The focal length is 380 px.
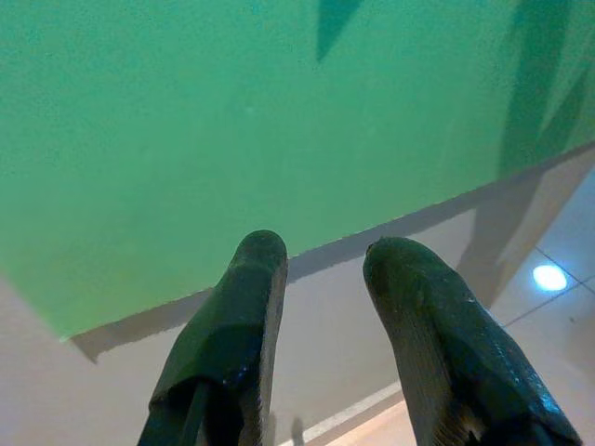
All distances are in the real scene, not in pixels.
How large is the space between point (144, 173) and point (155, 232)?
0.038m

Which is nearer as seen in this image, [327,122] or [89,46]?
[89,46]

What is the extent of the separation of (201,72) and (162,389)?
0.139 metres

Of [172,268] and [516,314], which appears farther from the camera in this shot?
[516,314]

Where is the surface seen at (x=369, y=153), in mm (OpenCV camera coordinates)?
(46, -47, 247)

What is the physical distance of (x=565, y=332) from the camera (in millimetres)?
886

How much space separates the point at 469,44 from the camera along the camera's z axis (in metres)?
0.231

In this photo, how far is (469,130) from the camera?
287mm

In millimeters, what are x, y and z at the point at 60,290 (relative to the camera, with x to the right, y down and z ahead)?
(-125, 34, 198)

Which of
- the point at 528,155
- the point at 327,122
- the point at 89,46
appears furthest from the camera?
the point at 528,155

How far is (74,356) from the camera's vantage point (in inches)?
9.83

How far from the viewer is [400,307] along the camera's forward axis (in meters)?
0.079

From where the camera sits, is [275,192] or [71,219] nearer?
[71,219]

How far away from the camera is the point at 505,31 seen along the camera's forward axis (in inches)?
9.42

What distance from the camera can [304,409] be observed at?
58.4 centimetres

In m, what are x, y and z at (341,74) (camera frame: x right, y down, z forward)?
(0.022, -0.079, 0.198)

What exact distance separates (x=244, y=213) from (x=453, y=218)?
0.841 ft

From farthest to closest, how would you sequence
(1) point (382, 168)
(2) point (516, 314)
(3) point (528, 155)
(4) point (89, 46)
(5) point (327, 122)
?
(2) point (516, 314) > (3) point (528, 155) > (1) point (382, 168) > (5) point (327, 122) > (4) point (89, 46)

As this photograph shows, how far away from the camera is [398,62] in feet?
0.695

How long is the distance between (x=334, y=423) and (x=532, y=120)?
59.5cm

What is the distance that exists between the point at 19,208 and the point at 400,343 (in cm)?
16.6

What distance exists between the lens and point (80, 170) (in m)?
0.163

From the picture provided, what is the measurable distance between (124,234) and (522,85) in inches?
11.70
